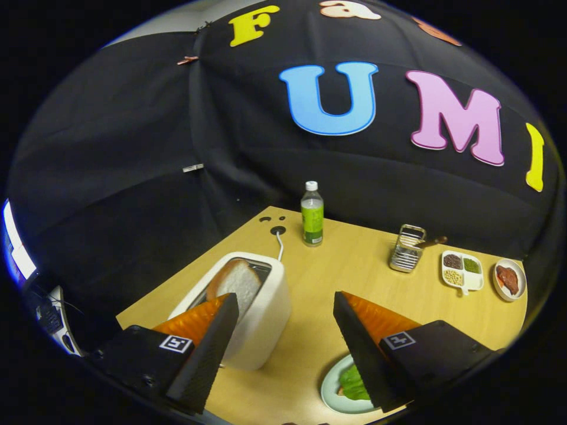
how far away is the bottle at pixel (312, 215) from the metal rack at pixel (407, 248)
a. 27.6 centimetres
b. 100.2 centimetres
c. 52.6 centimetres
Answer:
a
I want to know how far point (271, 170) is from the camera.
a. 78.7 centimetres
b. 118.2 centimetres
c. 177.6 centimetres
d. 266.9 centimetres
Answer:
a
The white toaster at pixel (264, 313) from the desk at pixel (318, 277), distance?
a. 28.2 centimetres
b. 14.0 centimetres
Answer:
a
Tell me the distance between the camera and the bottle at pixel (312, 215).
a. 24.6 centimetres
b. 52.8 centimetres
c. 243.3 centimetres
d. 113.3 centimetres
Answer:
b
Which one's nearer, the white toaster at pixel (264, 313) or point (400, 117)?
a. point (400, 117)
b. the white toaster at pixel (264, 313)
Answer:
b
How far is the metal rack at pixel (407, 248) from me, looking through this camera?
a. 78.4 centimetres
b. 41.0 centimetres
c. 149.8 centimetres
d. 286.0 centimetres
Answer:
b
how far away is point (416, 118) from the camera in this shot
a. 40.5 centimetres
b. 18.8 centimetres
Answer:
a
